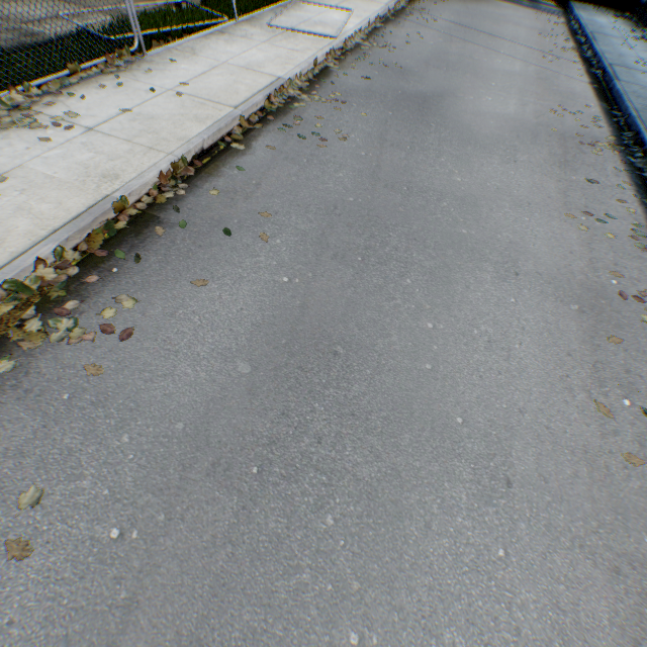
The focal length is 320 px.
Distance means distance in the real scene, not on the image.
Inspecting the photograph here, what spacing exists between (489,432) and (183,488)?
260 centimetres

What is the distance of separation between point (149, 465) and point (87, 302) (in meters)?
1.86

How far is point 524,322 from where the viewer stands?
12.2 feet

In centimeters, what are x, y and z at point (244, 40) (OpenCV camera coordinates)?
(-198, -704, 805)

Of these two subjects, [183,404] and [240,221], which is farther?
[240,221]

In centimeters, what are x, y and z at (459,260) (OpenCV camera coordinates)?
(179, -83, 427)

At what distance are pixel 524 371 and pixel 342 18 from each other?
1257 cm

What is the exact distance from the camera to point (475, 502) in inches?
101

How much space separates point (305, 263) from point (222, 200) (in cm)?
163

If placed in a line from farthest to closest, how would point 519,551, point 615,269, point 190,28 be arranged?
point 190,28 > point 615,269 > point 519,551

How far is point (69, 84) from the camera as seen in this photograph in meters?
5.48

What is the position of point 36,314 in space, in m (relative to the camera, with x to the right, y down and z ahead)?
(-2.78, -0.08, 3.13)

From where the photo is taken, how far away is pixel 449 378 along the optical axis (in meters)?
3.19

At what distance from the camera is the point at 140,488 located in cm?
237

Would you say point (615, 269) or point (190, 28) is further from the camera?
point (190, 28)

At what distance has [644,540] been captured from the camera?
252 centimetres

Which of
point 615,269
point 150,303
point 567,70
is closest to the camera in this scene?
point 150,303

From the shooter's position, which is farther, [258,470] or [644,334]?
[644,334]

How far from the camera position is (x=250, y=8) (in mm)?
10156

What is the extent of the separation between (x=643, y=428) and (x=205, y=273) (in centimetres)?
470

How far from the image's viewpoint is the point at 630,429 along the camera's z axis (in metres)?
3.07

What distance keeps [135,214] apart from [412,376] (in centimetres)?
391

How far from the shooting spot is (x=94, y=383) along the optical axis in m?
2.80
